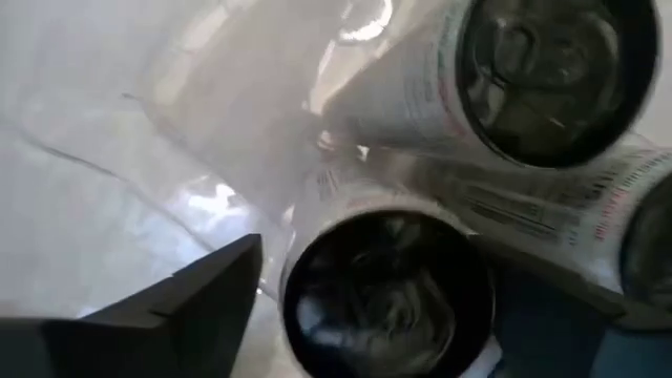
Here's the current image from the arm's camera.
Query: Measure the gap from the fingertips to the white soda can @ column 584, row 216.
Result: Around 6.6 centimeters
